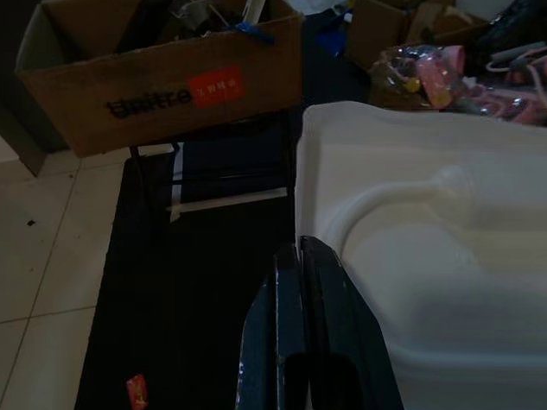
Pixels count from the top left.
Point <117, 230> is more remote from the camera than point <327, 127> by 0.889 metres.
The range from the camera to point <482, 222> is 0.134 metres.
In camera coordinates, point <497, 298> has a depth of 0.118 metres.
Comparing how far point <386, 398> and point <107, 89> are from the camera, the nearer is point <386, 398>.
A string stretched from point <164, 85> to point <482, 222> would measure 0.569 metres.
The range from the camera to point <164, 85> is 0.592 metres.
